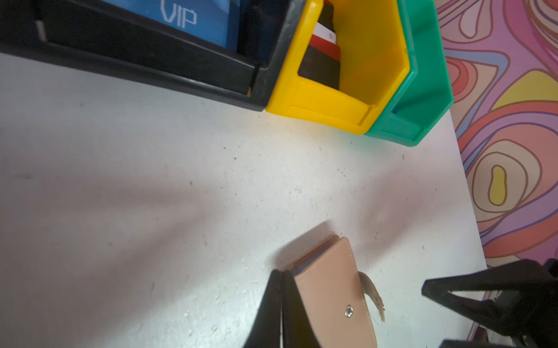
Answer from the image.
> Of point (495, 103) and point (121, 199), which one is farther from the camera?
point (495, 103)
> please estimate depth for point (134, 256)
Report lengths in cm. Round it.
11
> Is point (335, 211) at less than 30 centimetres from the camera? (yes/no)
Yes.
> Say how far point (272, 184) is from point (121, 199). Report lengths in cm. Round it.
10
